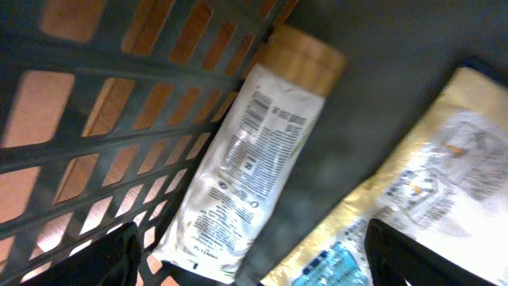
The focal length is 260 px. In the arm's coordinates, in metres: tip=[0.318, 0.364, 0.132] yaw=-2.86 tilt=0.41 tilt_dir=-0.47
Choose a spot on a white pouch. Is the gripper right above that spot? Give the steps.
White pouch: at (254, 166)
Spot straight below the gripper: (288, 178)
Gap right in the image ≈ -0.021 m
Gap up in the image ≈ 0.008 m
Image right, in the arm's axes = (cos(yaw), sin(yaw)) = (cos(-2.86), sin(-2.86)) = (-0.961, -0.278)
Image up, in the arm's axes = (-sin(yaw), cos(yaw)) = (0.278, -0.961)
Move = gap right · image right + gap up · image up = -0.021 · (-0.961, -0.278) + 0.008 · (0.278, -0.961) = (0.022, -0.002) m
Target = tip + move = (0.318, 0.364) + (0.022, -0.002) = (0.340, 0.362) m
Length of the move = √(0.022² + (-0.002)²) = 0.022 m
Lined up (within 0.02 m)? 0.022 ≥ 0.02, so no
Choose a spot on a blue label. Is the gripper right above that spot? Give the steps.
Blue label: at (336, 267)
Spot straight below the gripper: (288, 178)
Gap right in the image ≈ 0.034 m
Gap up in the image ≈ -0.070 m
Image right, in the arm's axes = (cos(yaw), sin(yaw)) = (cos(-2.86), sin(-2.86)) = (-0.961, -0.278)
Image up, in the arm's axes = (-sin(yaw), cos(yaw)) = (0.278, -0.961)
Move = gap right · image right + gap up · image up = 0.034 · (-0.961, -0.278) + (-0.070) · (0.278, -0.961) = (-0.052, 0.058) m
Target = tip + move = (0.318, 0.364) + (-0.052, 0.058) = (0.266, 0.422) m
Length of the move = √((-0.052)² + 0.058²) = 0.078 m
Lined up (within 0.02 m)? 0.078 ≥ 0.02, so no
